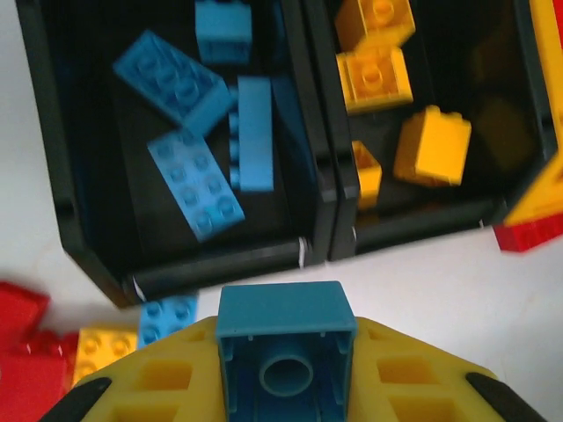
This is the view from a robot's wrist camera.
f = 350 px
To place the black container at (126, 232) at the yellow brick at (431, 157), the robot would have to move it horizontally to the right in the image.
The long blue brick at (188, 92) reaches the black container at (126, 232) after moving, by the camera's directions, 4 centimetres to the left, 8 centimetres down and 1 centimetre forward.
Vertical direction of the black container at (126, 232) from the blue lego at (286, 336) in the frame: up
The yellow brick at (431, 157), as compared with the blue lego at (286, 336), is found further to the right in the image.
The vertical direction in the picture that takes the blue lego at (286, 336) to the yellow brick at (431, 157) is up.
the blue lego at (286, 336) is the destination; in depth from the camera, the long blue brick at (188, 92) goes closer
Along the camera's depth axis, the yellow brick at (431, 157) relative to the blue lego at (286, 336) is farther.
